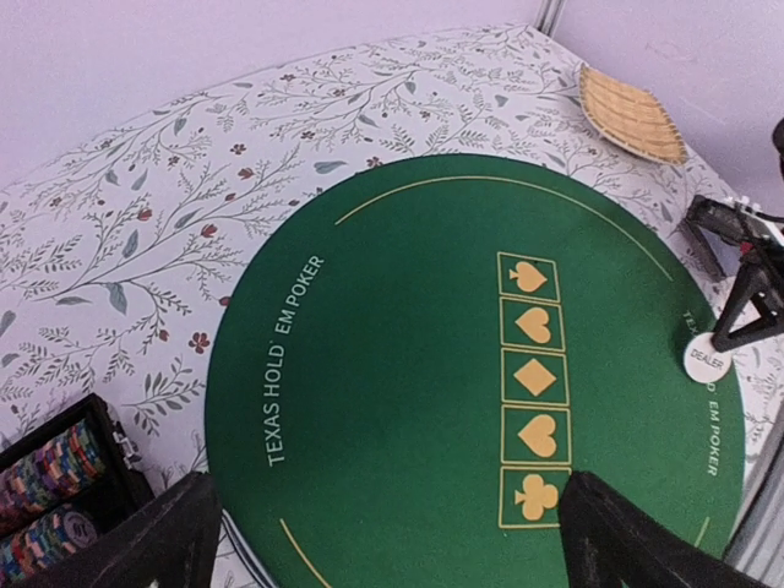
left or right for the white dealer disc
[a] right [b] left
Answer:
[a] right
